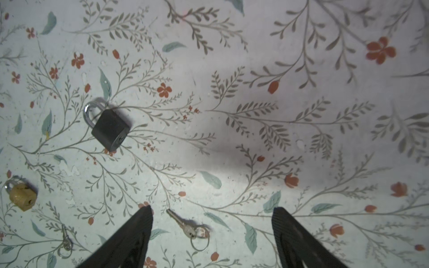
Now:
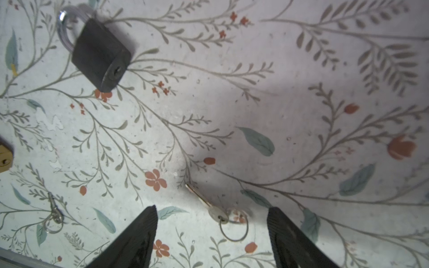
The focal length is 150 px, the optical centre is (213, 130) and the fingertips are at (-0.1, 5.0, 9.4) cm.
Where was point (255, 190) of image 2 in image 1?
[213, 213]
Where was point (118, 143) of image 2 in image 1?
[119, 183]
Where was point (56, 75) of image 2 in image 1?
[78, 138]
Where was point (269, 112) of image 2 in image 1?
[216, 161]
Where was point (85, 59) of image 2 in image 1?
[100, 132]
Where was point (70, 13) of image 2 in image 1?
[92, 105]
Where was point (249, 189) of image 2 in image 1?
[209, 212]
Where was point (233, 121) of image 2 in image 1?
[195, 167]
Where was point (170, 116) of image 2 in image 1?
[155, 165]
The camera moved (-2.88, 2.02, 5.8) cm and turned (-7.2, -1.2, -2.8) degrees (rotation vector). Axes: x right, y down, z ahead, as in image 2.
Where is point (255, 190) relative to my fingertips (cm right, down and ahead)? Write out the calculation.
Same point in image 1: (213, 213)
Lens distortion: small
With the camera's turn undone = (213, 213) rotated by (7.2, 1.2, 2.8) degrees = (213, 190)
Disparity in x = 213 - 255 = -42 px
Pixels from centre = 213 - 213 = 0 px
Depth = (focal length × move right - pixels from centre × move ahead) / disparity = (150 × (-2.88) - 0 × 5.8) / (-42) = (-432 - 0) / (-42) = -432 / (-42) = 10.3 cm
Right of the camera ≈ 2.9 cm
Down from the camera ≈ 3.9 cm
Offset = (right, down, depth) - fingertips = (2.9, 3.9, 10.3) - (-0.1, 5.0, 9.4) = (3.0, -1.1, 0.9) cm
Between the fingers? maybe
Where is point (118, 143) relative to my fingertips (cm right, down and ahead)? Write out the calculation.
Same point in image 1: (119, 183)
Lens distortion: small, but non-square pixels can throw off triangulation
Estimated depth ≈ 11.8 cm
Right of the camera = (x - centre x) × depth / focal length = (118 - 213) × 11.8 / 150 = -7.5 cm
Down from the camera = (y - centre y) × depth / focal length = (143 - 130) × 11.8 / 150 = 1.0 cm
Offset = (right, down, depth) - fingertips = (-7.5, 1.0, 11.8) - (-0.1, 5.0, 9.4) = (-7.4, -4.0, 2.4) cm
Between the fingers? no
